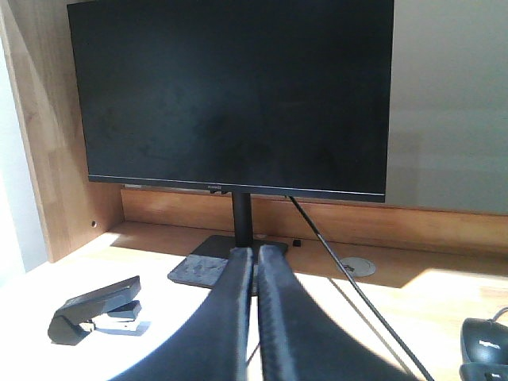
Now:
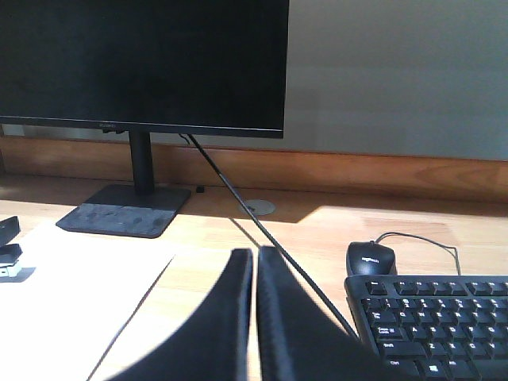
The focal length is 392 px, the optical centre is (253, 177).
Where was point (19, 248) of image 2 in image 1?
[139, 304]
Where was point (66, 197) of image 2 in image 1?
[175, 246]
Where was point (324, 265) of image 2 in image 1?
[434, 343]
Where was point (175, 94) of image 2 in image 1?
[276, 159]
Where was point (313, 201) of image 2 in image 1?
[418, 262]
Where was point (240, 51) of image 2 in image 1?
[341, 118]
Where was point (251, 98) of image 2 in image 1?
[351, 163]
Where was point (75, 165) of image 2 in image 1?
[183, 215]
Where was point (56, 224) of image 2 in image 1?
[168, 276]
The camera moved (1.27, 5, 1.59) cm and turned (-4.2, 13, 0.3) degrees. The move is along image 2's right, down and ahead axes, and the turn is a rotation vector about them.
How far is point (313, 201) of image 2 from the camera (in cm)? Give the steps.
Same point in image 1: (418, 262)
Lens distortion: small
With the camera's turn undone = (418, 262) rotated by (4.2, -13, -0.3) degrees = (320, 227)
Shift in y = 227 - 201 = 26 px
Pixels from centre = 227 - 177 = 50 px
Depth = (focal length × move down - pixels from centre × move ahead) / shift = (392 × 5 - 50 × 1.59) / 26 = (1960 - 79.5) / 26 = 1880.5 / 26 = 72.3 cm
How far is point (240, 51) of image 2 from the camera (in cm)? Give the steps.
Same point in image 1: (341, 118)
Lens distortion: small
With the camera's turn undone = (341, 118) rotated by (4.2, -13, -0.3) degrees = (251, 90)
Shift in y = 90 - 51 = 39 px
Pixels from centre = 90 - 177 = -87 px
Depth = (focal length × move down - pixels from centre × move ahead) / shift = (392 × 5 - (-87) × 1.59) / 39 = (1960 - (-138.33)) / 39 = 2098.33 / 39 = 53.8 cm
